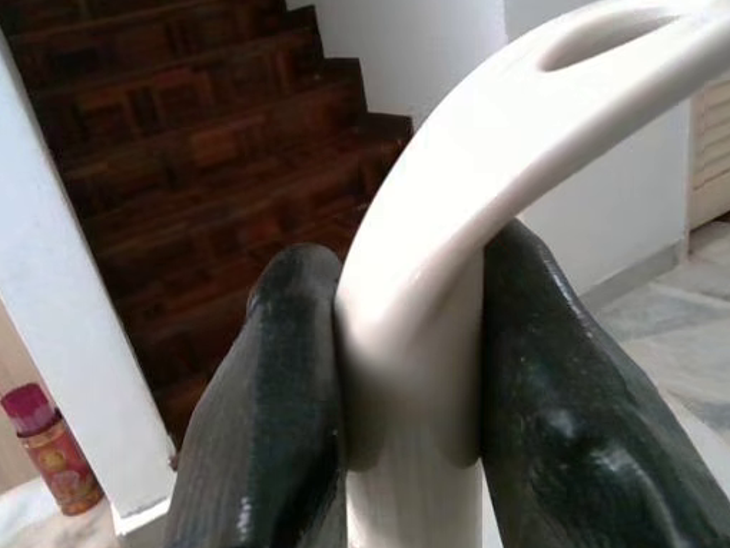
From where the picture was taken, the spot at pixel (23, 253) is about 0.82 m away.
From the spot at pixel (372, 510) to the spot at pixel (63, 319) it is 0.90 m.
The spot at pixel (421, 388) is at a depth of 0.07 m.
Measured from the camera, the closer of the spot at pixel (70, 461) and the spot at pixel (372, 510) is the spot at pixel (372, 510).
